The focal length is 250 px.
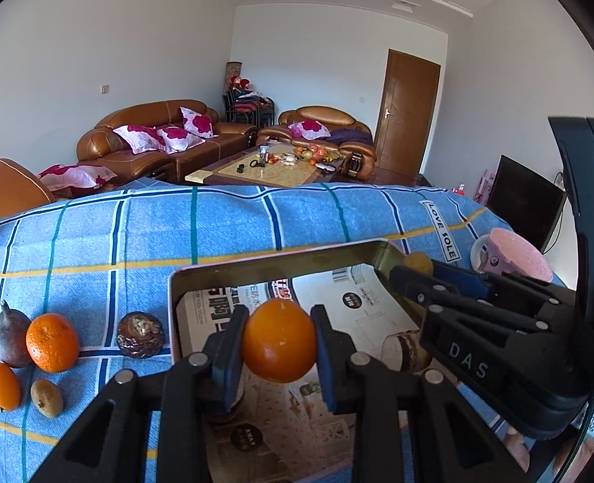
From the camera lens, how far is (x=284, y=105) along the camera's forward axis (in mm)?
3675

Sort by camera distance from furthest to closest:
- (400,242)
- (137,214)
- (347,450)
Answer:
(400,242), (137,214), (347,450)

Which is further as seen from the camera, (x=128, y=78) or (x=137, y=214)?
(x=128, y=78)

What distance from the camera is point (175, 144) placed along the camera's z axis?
194.8 cm

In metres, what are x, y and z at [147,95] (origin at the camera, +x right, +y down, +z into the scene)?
(-1.669, -1.704, 2.106)

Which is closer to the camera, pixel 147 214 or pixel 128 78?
pixel 147 214

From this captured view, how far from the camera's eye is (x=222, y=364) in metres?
0.075

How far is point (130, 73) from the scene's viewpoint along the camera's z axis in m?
1.738

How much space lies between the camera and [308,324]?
0.335 ft

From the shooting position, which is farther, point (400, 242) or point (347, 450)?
point (400, 242)

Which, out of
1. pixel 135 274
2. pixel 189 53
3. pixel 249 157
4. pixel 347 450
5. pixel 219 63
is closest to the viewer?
pixel 347 450

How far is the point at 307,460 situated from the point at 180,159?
7.038 feet

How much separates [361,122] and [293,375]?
387.5 cm

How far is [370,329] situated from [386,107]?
4193mm

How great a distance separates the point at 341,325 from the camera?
196mm

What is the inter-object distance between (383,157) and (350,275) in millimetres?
4143

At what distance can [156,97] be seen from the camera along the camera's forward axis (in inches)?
88.61

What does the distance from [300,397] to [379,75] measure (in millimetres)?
4317

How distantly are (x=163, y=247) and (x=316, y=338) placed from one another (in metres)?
0.166

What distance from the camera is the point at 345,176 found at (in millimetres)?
2989

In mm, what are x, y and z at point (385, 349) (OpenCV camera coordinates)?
(66, 78, 162)

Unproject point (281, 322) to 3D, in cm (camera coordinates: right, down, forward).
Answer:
(-0.6, 3.3, 9.8)

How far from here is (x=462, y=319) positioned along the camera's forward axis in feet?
0.256
